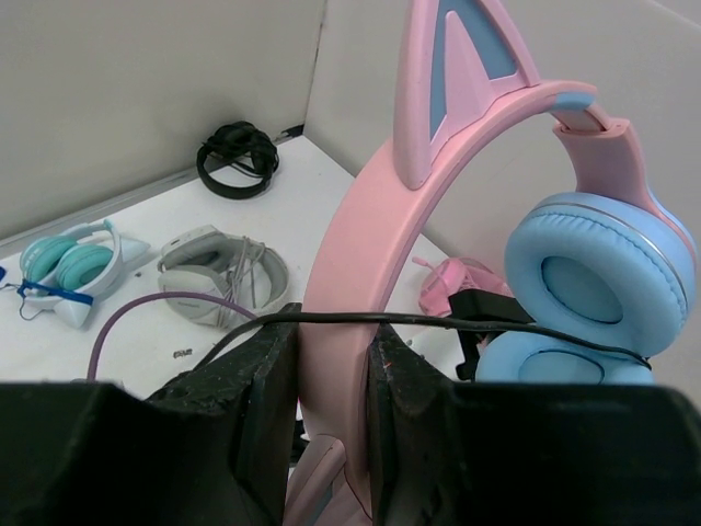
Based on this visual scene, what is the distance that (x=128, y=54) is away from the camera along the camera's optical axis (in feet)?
2.138

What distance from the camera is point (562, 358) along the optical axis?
21.4 centimetres

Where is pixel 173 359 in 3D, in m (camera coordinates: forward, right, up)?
(0.657, -0.272, -0.143)

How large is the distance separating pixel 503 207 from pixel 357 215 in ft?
2.520

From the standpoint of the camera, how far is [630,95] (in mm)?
585

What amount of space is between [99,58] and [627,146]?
28.00 inches

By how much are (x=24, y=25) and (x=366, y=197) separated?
65.6 cm

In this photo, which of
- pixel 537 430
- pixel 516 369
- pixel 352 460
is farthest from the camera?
pixel 516 369

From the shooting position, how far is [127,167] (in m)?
0.800

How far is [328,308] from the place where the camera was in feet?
0.369

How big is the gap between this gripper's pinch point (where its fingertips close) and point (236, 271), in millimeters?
603

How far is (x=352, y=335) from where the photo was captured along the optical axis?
107 mm

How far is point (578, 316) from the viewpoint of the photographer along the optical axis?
20.9cm

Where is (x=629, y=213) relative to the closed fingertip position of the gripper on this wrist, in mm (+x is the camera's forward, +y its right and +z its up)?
(27, 122, 39)

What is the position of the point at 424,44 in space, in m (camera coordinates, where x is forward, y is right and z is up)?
(0.093, 0.016, 0.048)

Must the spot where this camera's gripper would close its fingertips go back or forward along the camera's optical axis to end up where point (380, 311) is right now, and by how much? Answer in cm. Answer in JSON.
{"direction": "back", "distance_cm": 4.4}

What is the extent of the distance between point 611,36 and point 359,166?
1.873ft

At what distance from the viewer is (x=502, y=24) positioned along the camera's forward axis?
106 mm

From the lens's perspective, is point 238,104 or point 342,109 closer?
point 238,104

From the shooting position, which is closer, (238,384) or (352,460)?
(238,384)

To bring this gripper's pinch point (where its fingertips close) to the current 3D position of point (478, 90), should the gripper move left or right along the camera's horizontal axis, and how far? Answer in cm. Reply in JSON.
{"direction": "right", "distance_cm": 3.8}

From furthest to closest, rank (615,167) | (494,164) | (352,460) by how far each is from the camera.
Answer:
(494,164) → (615,167) → (352,460)

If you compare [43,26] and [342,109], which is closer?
[43,26]

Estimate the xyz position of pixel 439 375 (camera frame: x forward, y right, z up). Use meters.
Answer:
(0.088, 0.018, -0.022)

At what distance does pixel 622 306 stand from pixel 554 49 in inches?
22.74

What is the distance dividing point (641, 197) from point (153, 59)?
2.422 feet

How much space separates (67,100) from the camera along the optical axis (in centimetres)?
63.5
